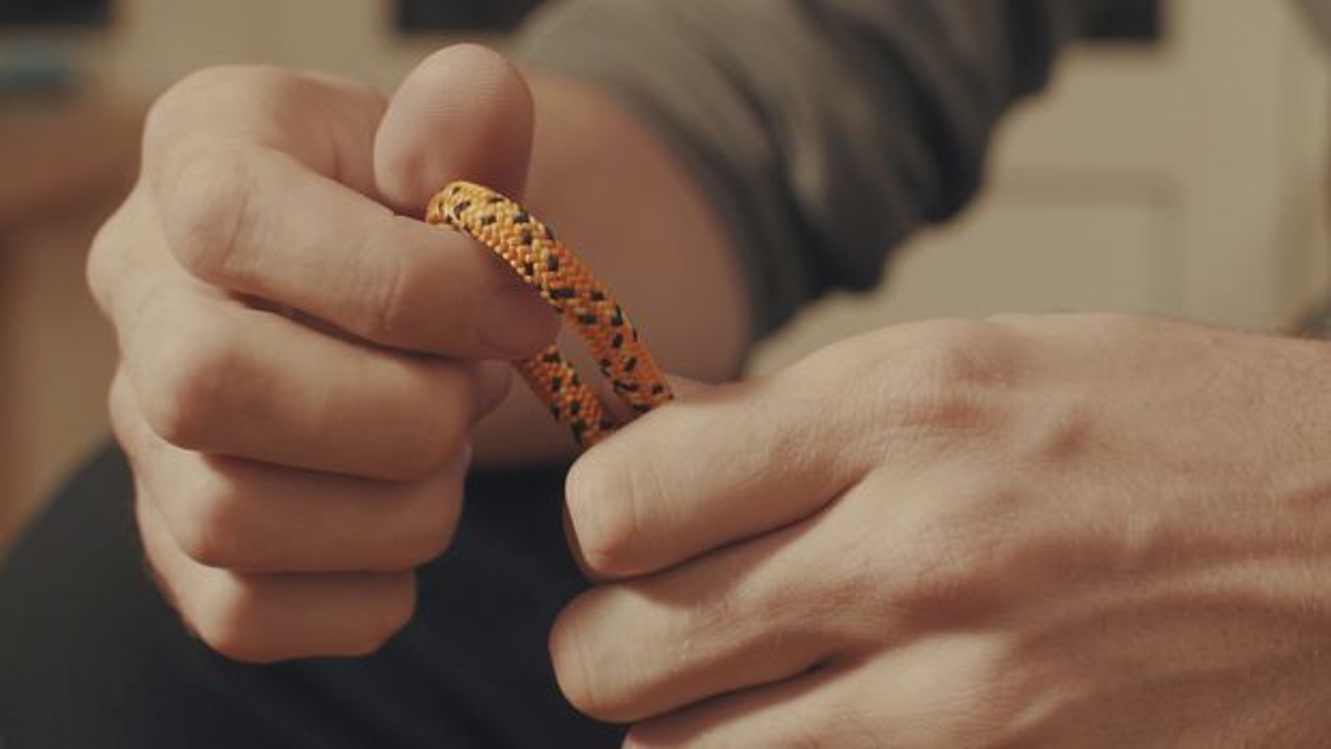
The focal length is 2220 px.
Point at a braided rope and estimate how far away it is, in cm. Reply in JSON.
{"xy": [568, 302], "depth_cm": 32.1}
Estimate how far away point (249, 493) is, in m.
0.34
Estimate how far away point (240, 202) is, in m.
0.33
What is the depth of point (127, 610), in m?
0.41
